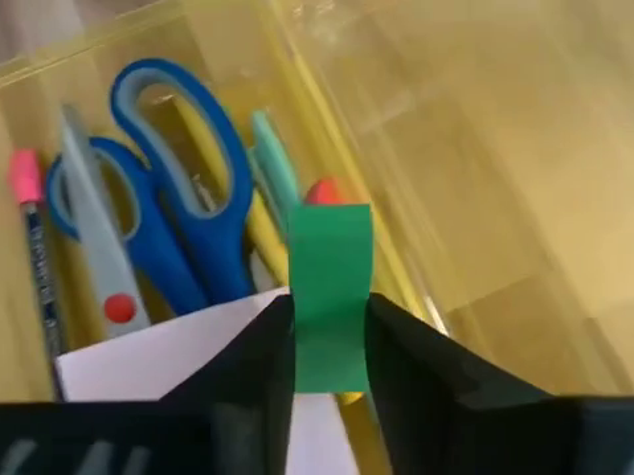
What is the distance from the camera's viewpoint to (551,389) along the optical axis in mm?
152

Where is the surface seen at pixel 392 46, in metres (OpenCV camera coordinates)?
(0.031, -0.079, 0.177)

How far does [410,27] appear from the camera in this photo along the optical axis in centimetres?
17.9

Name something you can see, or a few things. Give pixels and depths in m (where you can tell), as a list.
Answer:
- blue-handled scissors (147,199): 0.137 m
- clear yellow plastic tray (421,283)

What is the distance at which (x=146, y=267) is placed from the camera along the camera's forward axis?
13.4 cm

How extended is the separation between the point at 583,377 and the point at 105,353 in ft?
0.51

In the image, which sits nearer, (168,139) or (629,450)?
(629,450)

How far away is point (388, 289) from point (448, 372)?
0.09 meters

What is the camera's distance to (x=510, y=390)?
62mm

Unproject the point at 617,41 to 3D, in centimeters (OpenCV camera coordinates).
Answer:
(12.3, -8.0, 17.9)

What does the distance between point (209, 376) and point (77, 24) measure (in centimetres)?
18.3

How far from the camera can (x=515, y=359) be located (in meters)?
0.15

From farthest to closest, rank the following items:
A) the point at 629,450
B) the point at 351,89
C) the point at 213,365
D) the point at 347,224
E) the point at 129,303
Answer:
the point at 351,89 > the point at 129,303 > the point at 347,224 > the point at 213,365 > the point at 629,450

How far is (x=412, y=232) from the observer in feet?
0.53

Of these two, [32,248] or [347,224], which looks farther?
[32,248]

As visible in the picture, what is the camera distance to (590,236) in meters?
0.16

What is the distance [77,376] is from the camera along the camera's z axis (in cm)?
10.4

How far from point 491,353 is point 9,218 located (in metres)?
0.19
